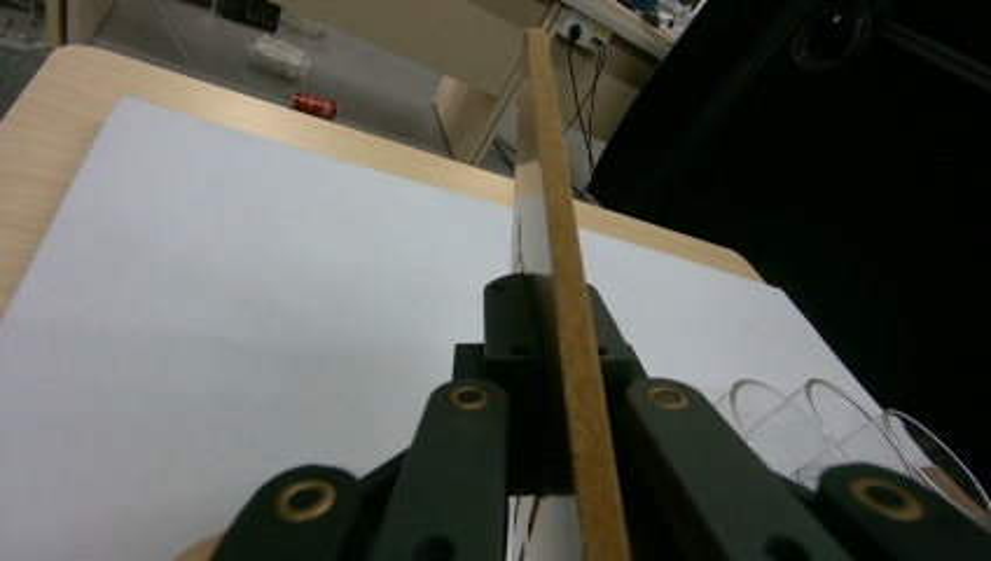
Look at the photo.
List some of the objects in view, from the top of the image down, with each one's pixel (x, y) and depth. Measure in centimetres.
white power outlet: [590, 31]; 161.0 cm
clear plastic container: [269, 54]; 175.4 cm
red can: [323, 108]; 169.5 cm
white paper sheet: [206, 312]; 23.2 cm
clear plastic cup: [784, 435]; 27.0 cm

